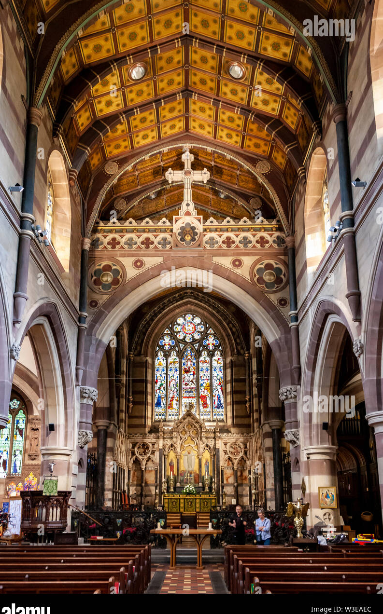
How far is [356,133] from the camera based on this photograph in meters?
11.9

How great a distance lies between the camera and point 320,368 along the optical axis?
15653 millimetres

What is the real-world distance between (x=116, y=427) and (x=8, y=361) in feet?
49.7

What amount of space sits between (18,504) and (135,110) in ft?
44.3

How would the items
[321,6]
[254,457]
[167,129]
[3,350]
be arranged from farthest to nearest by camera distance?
[254,457] > [167,129] > [321,6] > [3,350]

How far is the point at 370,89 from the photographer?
11.0 meters

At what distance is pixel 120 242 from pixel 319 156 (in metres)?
6.88

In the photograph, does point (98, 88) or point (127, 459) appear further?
point (127, 459)

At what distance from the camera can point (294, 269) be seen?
18.2 metres

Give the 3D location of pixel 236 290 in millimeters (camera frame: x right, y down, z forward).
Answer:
(1414, -533, 18728)

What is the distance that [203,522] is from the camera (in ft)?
71.9

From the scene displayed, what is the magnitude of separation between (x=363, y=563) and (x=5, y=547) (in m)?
7.02

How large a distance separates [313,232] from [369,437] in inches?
357

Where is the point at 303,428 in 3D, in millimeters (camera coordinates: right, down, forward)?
(3052, 3316, 16321)

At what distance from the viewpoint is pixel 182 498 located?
24895 mm

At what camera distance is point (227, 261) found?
18889 mm

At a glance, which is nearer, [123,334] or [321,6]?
[321,6]

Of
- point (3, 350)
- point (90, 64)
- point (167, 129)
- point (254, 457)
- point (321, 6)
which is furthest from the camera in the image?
point (254, 457)

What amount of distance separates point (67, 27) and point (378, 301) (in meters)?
9.15

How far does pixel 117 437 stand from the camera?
25.7 metres

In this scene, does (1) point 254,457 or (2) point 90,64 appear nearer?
(2) point 90,64

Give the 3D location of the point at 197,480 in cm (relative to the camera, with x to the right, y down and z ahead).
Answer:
(27, 802, 2749)

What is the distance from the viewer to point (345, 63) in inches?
500
